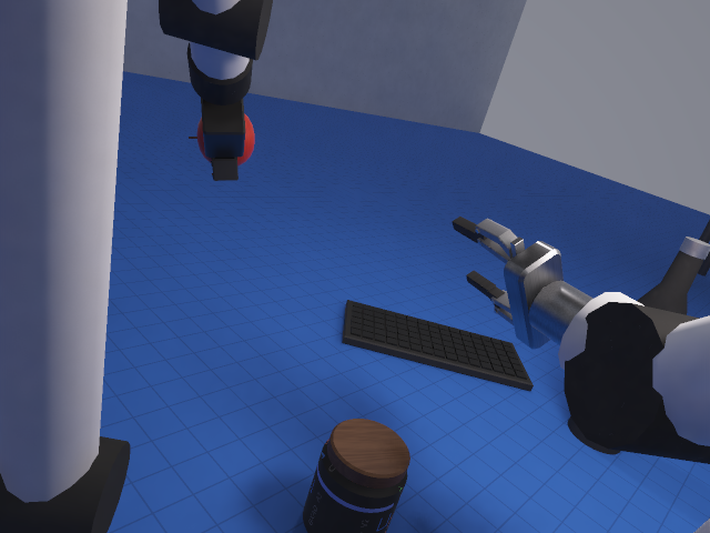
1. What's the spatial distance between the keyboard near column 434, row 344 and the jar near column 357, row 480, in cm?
about 43.3 cm
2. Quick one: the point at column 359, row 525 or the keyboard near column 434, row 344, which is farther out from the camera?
the keyboard near column 434, row 344
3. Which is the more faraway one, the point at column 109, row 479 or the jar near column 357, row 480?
the jar near column 357, row 480
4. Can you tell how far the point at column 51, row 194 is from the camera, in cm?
about 20.7 cm
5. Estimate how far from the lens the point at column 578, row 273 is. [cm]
about 153.7 cm
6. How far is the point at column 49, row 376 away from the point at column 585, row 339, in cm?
about 34.8 cm
